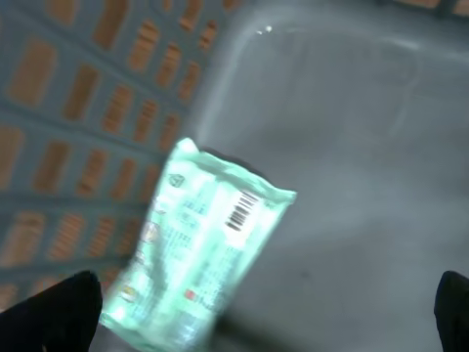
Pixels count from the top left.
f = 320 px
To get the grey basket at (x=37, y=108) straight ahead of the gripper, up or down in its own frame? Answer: up
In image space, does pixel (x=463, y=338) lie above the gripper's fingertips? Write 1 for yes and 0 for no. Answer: 0
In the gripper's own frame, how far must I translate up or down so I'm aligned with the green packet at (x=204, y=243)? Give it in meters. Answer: 0.054 m down
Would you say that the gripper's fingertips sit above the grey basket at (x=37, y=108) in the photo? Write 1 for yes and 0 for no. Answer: 0
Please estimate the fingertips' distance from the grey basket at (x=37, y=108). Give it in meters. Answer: roughly 0.124 m
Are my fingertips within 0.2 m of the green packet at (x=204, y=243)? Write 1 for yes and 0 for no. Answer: 1
